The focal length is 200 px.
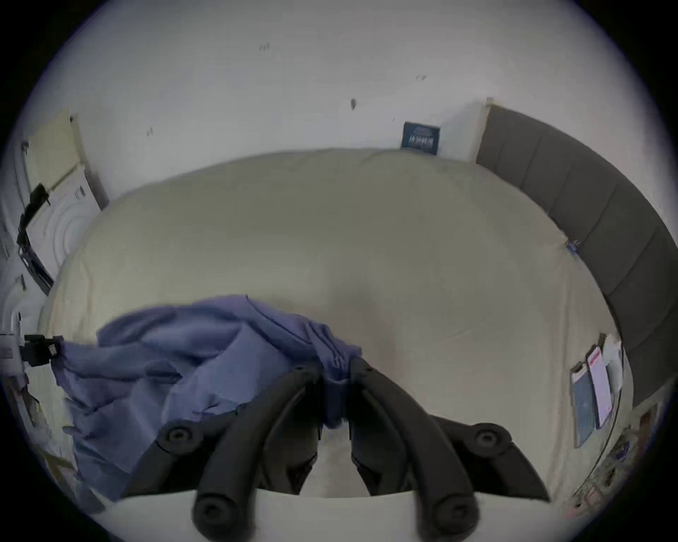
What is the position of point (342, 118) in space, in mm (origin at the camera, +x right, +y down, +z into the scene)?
(12, -622, 660)

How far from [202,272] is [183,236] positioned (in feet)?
0.55

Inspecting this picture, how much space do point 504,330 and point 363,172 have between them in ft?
1.89

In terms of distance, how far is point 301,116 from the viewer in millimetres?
639

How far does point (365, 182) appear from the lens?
0.54 metres

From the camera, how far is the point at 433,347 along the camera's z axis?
21.9cm

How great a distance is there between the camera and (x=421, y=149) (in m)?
0.76

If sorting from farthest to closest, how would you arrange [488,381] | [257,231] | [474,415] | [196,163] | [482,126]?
[196,163] > [482,126] > [257,231] > [488,381] > [474,415]

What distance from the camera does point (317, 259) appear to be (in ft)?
1.04

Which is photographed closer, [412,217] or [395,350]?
[395,350]

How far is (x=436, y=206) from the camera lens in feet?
1.46

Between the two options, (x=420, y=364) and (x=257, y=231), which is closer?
(x=420, y=364)

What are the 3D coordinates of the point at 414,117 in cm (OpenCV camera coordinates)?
(32.5, -66.2, 65.5)

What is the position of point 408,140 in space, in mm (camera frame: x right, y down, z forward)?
(309, -583, 734)

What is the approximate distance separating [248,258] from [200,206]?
0.34m

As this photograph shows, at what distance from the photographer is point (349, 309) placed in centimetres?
25.7

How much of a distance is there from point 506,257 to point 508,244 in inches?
2.31

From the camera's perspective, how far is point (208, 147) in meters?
0.66

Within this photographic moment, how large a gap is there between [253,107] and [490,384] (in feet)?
3.41

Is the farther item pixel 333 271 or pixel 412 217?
pixel 412 217

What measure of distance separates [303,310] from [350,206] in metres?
0.27

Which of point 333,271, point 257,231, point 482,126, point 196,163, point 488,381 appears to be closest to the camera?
point 488,381

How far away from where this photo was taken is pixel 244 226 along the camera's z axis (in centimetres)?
38.5
